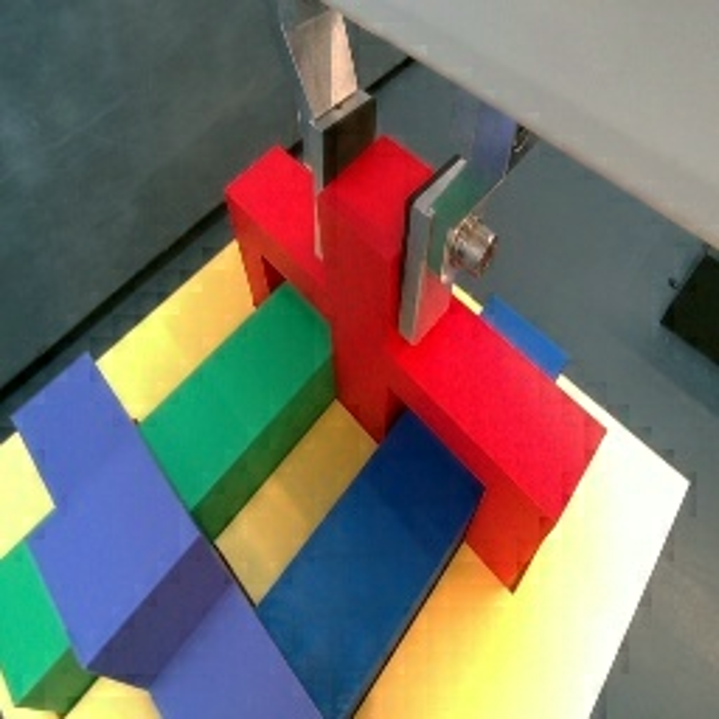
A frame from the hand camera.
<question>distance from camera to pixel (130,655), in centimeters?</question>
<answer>It's about 10.1 cm away.</answer>
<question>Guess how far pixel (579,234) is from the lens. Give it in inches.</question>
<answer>Looks like 12.6 in.</answer>
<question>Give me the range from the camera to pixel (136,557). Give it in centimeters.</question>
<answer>10.0 cm.</answer>
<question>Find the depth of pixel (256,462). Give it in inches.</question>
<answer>6.9 in.</answer>
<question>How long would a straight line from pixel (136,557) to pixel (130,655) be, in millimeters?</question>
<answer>Roughly 18 mm in a straight line.</answer>
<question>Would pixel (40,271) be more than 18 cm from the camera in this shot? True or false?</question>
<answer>true</answer>
